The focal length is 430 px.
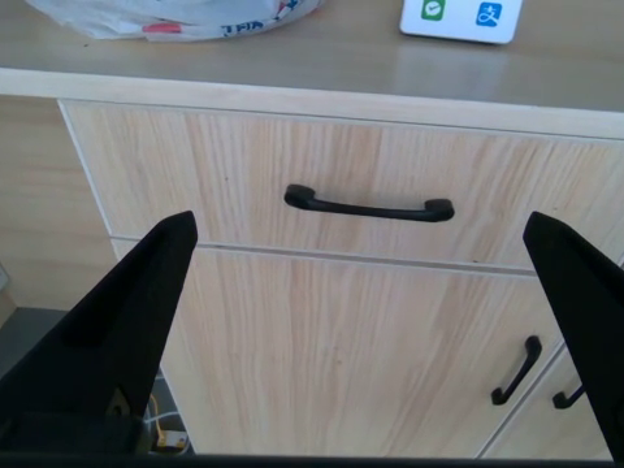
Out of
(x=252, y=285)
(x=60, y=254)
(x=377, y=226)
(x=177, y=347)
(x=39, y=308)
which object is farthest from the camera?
(x=39, y=308)

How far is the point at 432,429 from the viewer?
1.799 ft

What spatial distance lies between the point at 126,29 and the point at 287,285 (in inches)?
9.10

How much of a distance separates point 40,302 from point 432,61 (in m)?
1.336

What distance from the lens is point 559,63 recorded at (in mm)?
325

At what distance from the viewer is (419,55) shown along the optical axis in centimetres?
32.7

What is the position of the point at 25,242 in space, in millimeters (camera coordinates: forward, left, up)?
(1112, 718, -22)

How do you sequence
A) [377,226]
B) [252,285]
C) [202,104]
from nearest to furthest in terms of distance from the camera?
[202,104], [377,226], [252,285]

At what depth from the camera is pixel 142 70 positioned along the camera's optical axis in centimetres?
28.5

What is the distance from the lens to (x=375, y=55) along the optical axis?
32.2 centimetres

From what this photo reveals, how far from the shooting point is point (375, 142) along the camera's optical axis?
282 mm

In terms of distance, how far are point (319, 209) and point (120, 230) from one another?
173 mm

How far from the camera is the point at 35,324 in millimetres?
1251

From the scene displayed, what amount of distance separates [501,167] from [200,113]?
202mm

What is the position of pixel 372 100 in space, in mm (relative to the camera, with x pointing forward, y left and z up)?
(268, -39, 83)

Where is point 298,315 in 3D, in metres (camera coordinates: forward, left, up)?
(0.415, 0.012, -0.079)

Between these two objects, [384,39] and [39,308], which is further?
[39,308]

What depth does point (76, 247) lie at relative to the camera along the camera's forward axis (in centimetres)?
110.2

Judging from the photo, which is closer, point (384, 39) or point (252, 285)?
point (384, 39)

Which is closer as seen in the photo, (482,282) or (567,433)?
(482,282)

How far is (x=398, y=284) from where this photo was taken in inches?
14.62

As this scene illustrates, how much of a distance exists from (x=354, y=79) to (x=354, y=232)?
11.2 centimetres

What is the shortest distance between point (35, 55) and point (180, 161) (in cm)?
11.8
